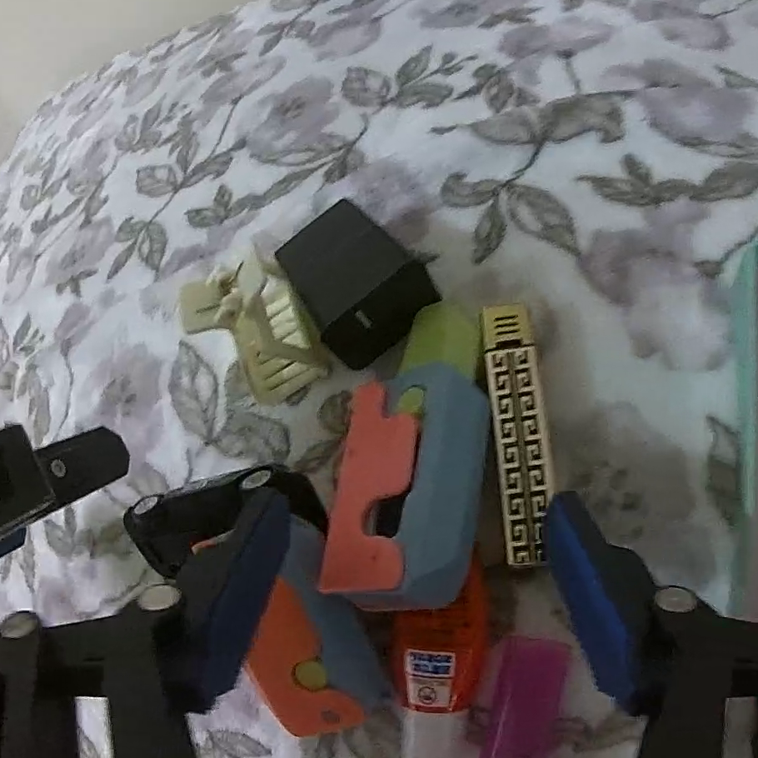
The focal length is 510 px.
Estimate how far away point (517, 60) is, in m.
0.234
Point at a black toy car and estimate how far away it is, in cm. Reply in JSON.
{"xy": [211, 507], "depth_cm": 15.2}
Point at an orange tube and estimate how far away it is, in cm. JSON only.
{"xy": [441, 649], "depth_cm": 12.6}
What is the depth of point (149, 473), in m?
0.199
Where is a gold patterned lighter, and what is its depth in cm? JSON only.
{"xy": [516, 431], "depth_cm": 14.4}
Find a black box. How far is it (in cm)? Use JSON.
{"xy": [356, 284], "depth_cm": 16.9}
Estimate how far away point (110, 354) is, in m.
0.235
